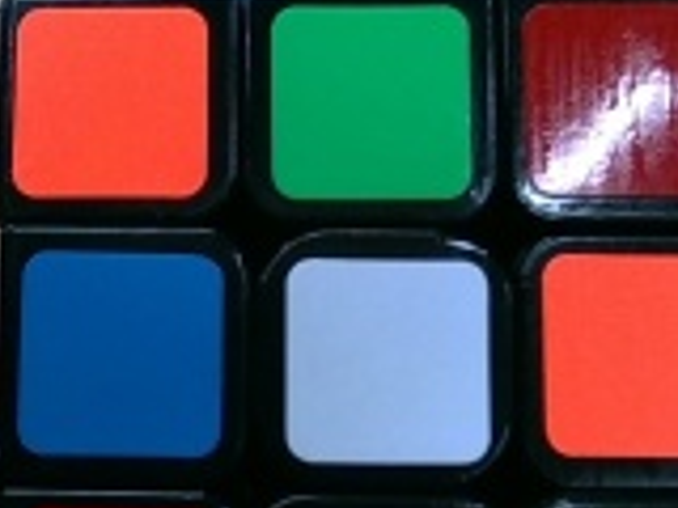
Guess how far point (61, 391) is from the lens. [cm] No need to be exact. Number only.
7
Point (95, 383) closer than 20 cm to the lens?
yes
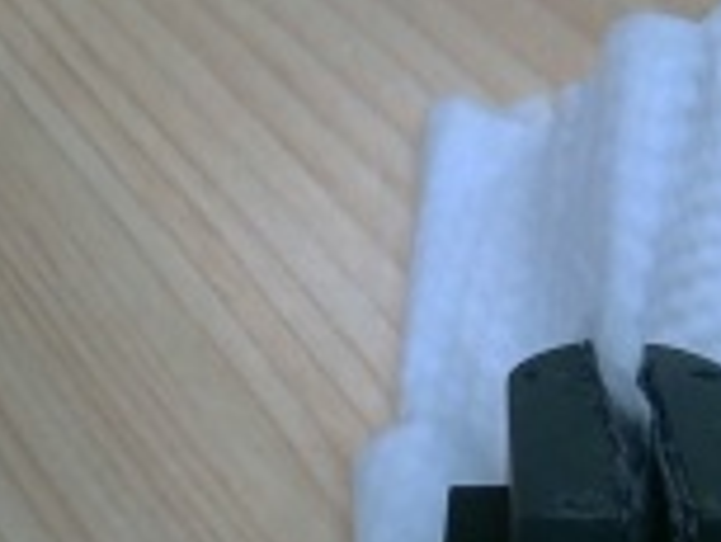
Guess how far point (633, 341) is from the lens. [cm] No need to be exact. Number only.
10
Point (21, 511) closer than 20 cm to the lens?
yes
